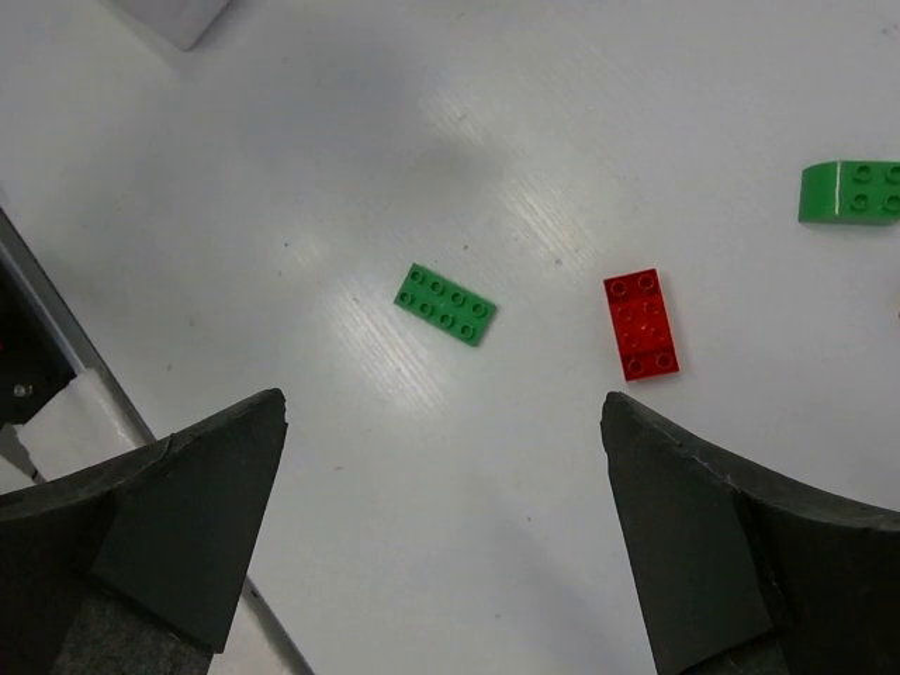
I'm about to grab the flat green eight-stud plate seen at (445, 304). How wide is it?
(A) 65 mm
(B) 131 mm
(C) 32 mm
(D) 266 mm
(C) 32 mm
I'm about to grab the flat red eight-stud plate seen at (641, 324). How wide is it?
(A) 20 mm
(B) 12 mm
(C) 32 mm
(C) 32 mm
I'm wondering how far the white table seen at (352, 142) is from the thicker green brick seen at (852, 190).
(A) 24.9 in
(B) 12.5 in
(B) 12.5 in
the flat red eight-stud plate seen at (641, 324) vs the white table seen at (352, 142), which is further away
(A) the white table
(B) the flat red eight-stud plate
(A) the white table
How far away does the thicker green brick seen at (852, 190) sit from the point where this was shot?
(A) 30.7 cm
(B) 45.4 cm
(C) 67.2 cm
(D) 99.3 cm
(A) 30.7 cm
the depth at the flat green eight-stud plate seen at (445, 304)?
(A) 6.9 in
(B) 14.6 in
(B) 14.6 in
